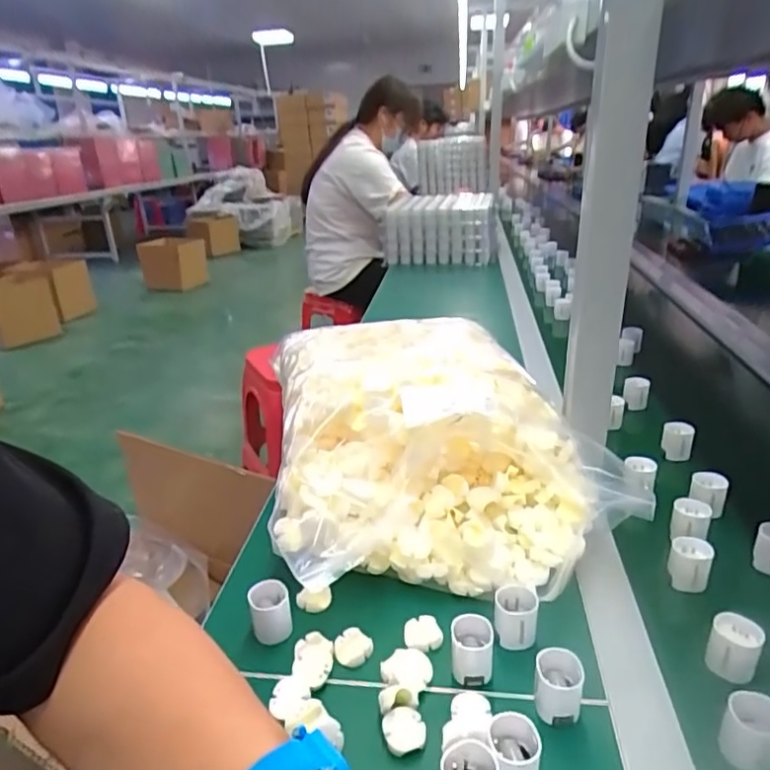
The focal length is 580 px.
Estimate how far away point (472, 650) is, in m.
0.388
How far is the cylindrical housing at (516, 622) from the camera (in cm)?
43.1
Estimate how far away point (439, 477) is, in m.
0.524
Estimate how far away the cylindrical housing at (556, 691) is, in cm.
37.3
